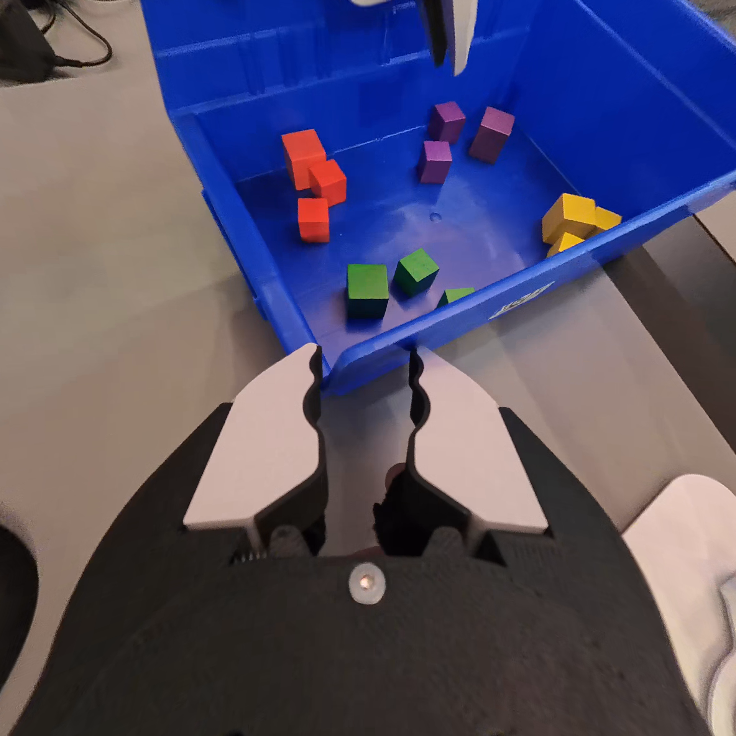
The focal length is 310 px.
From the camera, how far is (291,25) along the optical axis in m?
0.18

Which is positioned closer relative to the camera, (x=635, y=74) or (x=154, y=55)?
(x=154, y=55)

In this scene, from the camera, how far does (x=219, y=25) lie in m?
0.16

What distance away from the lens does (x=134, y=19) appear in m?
0.35

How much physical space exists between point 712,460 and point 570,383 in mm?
104

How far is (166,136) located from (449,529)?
332 mm

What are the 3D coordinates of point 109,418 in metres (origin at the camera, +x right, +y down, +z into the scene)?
(-0.149, 0.029, 0.178)

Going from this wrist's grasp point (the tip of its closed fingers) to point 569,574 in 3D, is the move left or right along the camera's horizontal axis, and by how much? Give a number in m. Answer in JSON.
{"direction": "right", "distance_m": 0.036}

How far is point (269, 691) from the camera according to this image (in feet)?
0.13

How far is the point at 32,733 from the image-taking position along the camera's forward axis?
3.8 cm

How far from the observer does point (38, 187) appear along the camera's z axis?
0.22 m

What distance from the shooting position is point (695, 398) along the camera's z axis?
0.22 m

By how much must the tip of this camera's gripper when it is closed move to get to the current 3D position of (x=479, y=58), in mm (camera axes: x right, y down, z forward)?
(88, -235, 99)

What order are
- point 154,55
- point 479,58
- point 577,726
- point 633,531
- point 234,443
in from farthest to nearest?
1. point 479,58
2. point 633,531
3. point 154,55
4. point 234,443
5. point 577,726

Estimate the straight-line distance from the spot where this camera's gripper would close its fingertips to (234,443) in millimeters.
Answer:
78

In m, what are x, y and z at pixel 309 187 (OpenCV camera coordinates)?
(-0.045, -0.137, 0.235)

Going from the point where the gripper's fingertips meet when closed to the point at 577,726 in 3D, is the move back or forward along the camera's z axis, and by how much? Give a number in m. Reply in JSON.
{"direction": "back", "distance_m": 0.107}

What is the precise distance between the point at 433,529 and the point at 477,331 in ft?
0.56

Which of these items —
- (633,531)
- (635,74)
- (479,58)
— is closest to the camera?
(633,531)

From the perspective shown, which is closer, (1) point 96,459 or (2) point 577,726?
(2) point 577,726

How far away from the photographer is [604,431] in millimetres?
206

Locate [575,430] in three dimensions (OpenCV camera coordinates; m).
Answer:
(0.137, 0.041, 0.204)

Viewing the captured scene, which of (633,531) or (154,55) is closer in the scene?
(154,55)

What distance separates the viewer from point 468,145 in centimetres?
27.0

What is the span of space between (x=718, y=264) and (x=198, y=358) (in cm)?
41.5

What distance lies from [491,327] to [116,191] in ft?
0.95

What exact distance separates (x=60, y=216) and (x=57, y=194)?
20 mm
